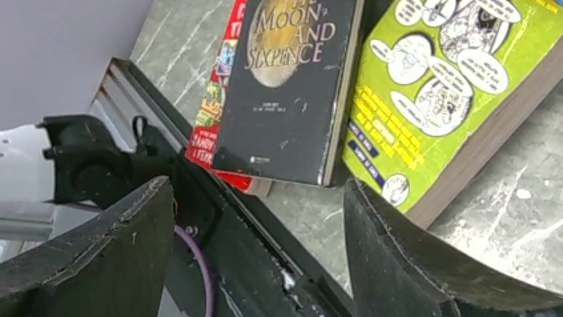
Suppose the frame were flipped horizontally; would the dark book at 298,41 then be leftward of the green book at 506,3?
no

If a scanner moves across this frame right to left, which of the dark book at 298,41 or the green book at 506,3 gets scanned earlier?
the green book

